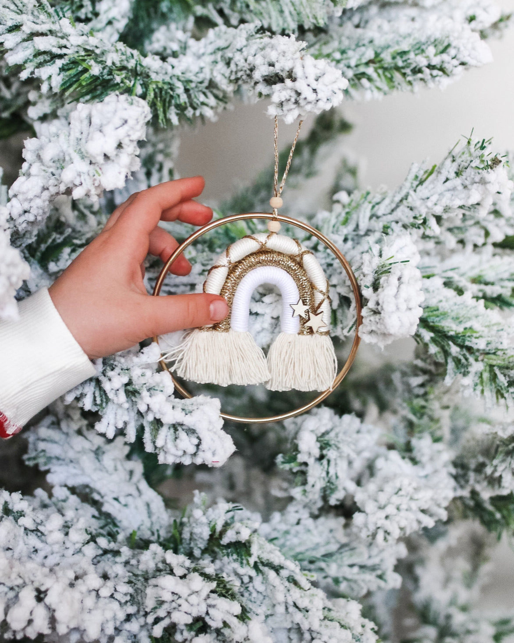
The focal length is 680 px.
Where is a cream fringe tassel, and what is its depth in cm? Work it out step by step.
Pixel: (219, 358)
Edges: (164, 355), (266, 363)
Span in pixels = sqrt((266 - 164)^2 + (363 - 355)^2) = 102 px
True span: about 4.9 cm
Depth = focal length * true span / span in pixels = 680 * 4.9 / 102 = 32.7 cm
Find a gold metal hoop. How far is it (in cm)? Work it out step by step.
Pixel: (325, 243)
Edges: (227, 218), (317, 403)
Span in pixels = sqrt((317 - 227)^2 + (403 - 218)^2) = 206 px
True span: about 10.0 cm
Depth = focal length * true span / span in pixels = 680 * 10.0 / 206 = 33.0 cm
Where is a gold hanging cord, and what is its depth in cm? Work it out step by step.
Pixel: (288, 164)
Edges: (274, 218), (278, 119)
Span in pixels = sqrt((278 - 274)^2 + (218 - 119)^2) = 99 px
True span: about 5.1 cm
Depth = focal length * true span / span in pixels = 680 * 5.1 / 99 = 35.0 cm
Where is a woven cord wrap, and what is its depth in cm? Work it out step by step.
Pixel: (277, 246)
Edges: (222, 252), (328, 284)
Span in pixels = sqrt((328 - 222)^2 + (284 - 252)^2) = 111 px
True span: about 5.3 cm
Depth = focal length * true span / span in pixels = 680 * 5.3 / 111 = 32.5 cm
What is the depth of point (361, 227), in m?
0.336
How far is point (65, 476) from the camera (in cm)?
33.9
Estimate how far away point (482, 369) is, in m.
0.316
